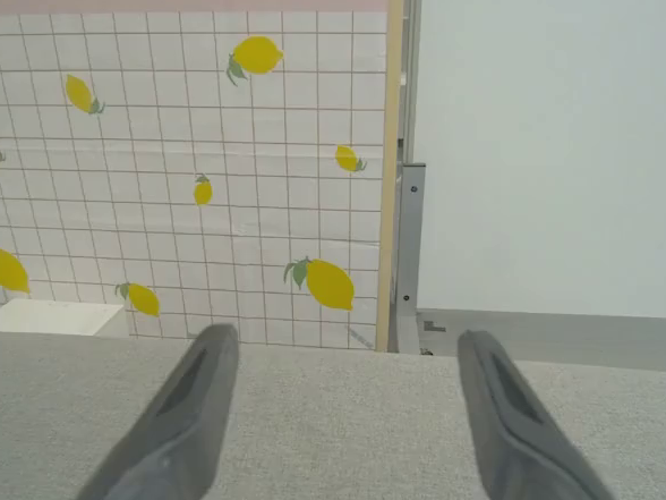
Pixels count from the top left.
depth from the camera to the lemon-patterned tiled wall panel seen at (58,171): 36.3 inches
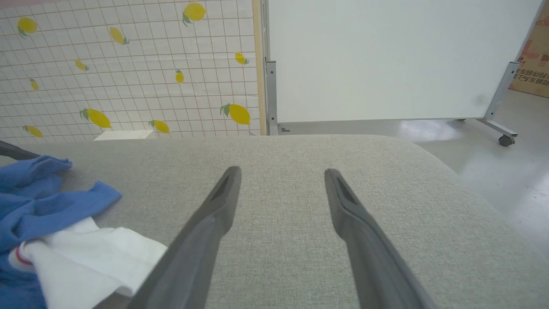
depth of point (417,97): 40.2 inches
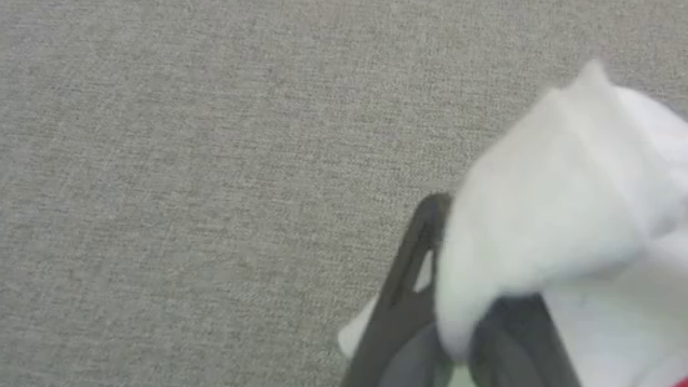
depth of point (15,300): 6.7 inches
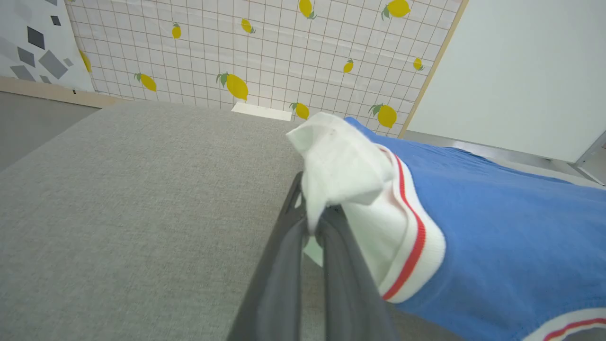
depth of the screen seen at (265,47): 30.9 inches
